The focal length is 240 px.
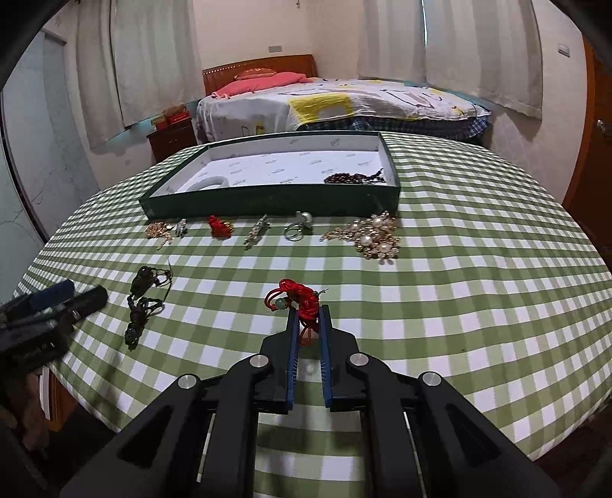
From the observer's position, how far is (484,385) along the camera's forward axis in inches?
3.83

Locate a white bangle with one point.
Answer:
[209, 183]

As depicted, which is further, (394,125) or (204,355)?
(394,125)

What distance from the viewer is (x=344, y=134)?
1.177ft

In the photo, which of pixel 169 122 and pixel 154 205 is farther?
pixel 169 122

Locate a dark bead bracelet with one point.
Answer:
(354, 177)

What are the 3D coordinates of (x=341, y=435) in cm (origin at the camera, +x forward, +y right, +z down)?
(9.5, 1.7, 9.2)

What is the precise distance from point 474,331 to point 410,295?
0.183 feet

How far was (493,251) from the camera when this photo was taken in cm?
17.4

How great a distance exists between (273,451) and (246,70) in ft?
8.814

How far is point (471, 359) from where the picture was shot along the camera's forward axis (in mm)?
112

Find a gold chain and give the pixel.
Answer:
[159,230]

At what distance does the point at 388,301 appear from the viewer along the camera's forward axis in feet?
0.510

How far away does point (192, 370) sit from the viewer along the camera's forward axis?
128 mm

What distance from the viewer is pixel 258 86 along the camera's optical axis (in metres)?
1.711

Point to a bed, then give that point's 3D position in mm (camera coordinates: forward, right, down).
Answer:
(344,104), at (629, 114, -484)

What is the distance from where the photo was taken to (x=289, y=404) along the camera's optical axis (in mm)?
64

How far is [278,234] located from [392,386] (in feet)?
0.585

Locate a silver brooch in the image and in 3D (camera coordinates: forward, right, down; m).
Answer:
[257,228], at (0.219, -0.049, -0.027)

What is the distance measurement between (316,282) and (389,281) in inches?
2.19

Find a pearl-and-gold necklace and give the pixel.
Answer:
(369, 234)

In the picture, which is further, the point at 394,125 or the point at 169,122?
the point at 169,122

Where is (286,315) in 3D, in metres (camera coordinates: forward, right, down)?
(0.156, -0.015, 0.040)
